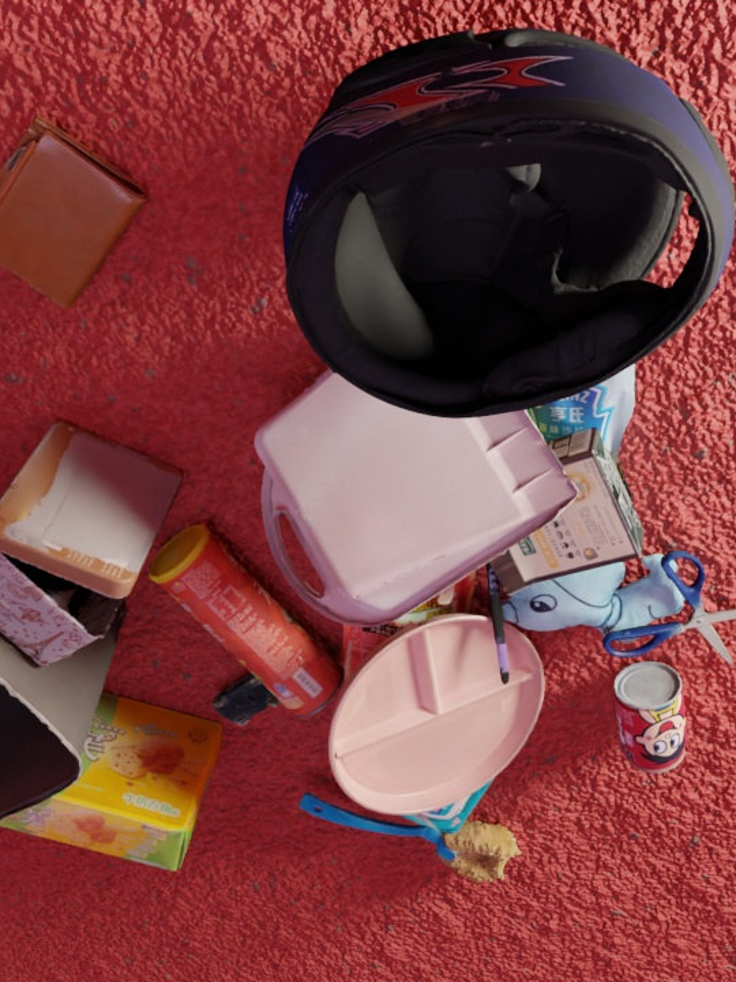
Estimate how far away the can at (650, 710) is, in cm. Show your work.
Edge pixels: (645, 661), (659, 773)
Physical size across the line of sight ≈ 11.1 cm
Apparent size = sqrt((659 - 645)^2 + (773 - 661)^2) = 113 px
Focal length ≈ 1250 px
Distance from the camera = focal length * physical size / apparent size = 1250 * 11.1 / 113 = 122.8 cm
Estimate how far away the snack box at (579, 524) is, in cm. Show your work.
Edge pixels: (491, 565), (641, 523)
Physical size across the line of sight ≈ 13.3 cm
Apparent size = sqrt((641 - 491)^2 + (565 - 523)^2) = 156 px
Distance from the camera = focal length * physical size / apparent size = 1250 * 13.3 / 156 = 106.6 cm
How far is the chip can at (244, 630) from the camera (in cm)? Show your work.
Edge pixels: (168, 540), (328, 702)
Physical size across the line of sight ≈ 22.3 cm
Apparent size = sqrt((328 - 168)^2 + (702 - 540)^2) = 228 px
Distance from the camera = focal length * physical size / apparent size = 1250 * 22.3 / 228 = 122.3 cm
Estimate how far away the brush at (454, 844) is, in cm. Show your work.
Edge pixels: (306, 794), (505, 875)
Physical size across the line of sight ≈ 23.7 cm
Apparent size = sqrt((505 - 306)^2 + (875 - 794)^2) = 215 px
Distance from the camera = focal length * physical size / apparent size = 1250 * 23.7 / 215 = 137.8 cm
